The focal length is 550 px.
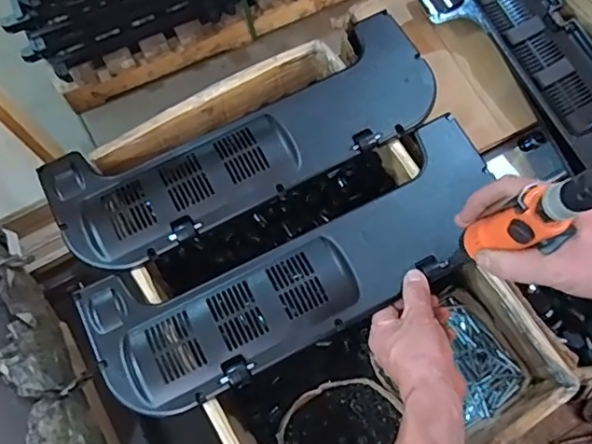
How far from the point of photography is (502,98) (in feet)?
2.42

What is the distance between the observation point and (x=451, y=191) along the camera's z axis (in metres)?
0.63

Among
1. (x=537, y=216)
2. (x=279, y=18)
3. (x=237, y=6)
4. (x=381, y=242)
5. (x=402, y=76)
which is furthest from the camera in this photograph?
(x=279, y=18)

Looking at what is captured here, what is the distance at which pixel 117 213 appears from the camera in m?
0.63

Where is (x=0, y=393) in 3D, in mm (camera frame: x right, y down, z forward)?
(-304, 176, 576)

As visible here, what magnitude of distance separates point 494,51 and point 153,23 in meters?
1.20

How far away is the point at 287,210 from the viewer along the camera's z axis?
758 millimetres

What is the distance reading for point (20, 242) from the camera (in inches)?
34.99

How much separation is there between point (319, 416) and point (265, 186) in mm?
302

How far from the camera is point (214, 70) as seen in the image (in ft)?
5.61

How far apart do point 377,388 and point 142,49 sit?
134.0 cm

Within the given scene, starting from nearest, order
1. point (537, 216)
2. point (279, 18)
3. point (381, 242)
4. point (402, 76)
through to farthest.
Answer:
point (537, 216), point (381, 242), point (402, 76), point (279, 18)

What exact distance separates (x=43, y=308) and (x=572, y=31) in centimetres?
76.0

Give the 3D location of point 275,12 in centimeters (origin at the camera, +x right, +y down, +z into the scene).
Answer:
(-6.3, -65.0, 171.2)

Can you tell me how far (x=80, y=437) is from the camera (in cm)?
58.7

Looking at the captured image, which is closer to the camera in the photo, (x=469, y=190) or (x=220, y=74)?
(x=469, y=190)

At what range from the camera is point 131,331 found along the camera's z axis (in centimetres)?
58.8

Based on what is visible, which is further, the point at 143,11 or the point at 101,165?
the point at 143,11

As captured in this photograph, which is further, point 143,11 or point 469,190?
point 143,11

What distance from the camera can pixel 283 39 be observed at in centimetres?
180.9

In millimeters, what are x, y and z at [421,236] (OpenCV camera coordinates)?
(143, 16, 620)

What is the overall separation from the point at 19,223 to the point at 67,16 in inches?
36.06

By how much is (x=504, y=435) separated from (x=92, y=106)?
1501 mm
